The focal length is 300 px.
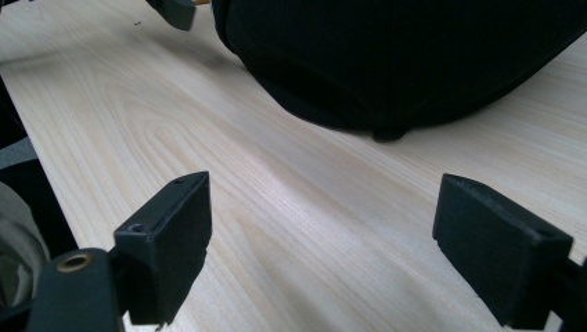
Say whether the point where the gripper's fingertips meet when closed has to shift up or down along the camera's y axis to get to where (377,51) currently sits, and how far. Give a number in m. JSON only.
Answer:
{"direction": "up", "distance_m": 0.052}

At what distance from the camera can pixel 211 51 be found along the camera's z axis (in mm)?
264

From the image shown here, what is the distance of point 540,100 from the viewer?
0.164m

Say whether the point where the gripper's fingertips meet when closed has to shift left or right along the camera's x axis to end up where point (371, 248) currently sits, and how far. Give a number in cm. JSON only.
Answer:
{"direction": "right", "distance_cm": 2.4}

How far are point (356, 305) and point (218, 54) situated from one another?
226mm

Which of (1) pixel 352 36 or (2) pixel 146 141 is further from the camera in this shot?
(2) pixel 146 141

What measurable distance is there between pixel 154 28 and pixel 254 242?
0.291 m

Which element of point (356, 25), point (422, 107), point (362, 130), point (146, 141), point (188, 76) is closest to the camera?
point (356, 25)

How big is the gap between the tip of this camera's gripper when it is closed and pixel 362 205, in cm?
3.9

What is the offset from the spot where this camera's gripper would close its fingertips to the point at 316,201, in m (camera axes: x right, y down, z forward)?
(0.003, 0.011, 0.034)

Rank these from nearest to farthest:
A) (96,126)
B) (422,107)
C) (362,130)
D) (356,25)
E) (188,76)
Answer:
(356,25)
(422,107)
(362,130)
(96,126)
(188,76)

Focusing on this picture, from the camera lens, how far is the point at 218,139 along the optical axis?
0.189 metres

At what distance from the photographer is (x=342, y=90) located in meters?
0.142

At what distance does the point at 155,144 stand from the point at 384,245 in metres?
0.153

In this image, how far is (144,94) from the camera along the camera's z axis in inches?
9.35

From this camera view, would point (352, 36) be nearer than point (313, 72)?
Yes

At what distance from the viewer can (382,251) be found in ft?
0.411

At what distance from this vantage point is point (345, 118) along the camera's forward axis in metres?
0.167

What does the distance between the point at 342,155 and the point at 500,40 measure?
84 millimetres

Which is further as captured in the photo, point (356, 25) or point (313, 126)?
point (313, 126)

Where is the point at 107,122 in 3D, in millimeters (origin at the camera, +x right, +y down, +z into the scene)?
(-138, -32, 222)

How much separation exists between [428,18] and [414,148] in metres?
0.067

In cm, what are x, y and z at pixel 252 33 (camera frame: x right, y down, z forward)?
(-2.0, -6.6, 15.0)

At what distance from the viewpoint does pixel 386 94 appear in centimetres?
13.4

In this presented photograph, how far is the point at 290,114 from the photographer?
192mm

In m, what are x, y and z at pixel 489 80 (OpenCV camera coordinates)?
(0.086, -0.037, 0.131)

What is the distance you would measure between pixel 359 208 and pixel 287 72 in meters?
0.080
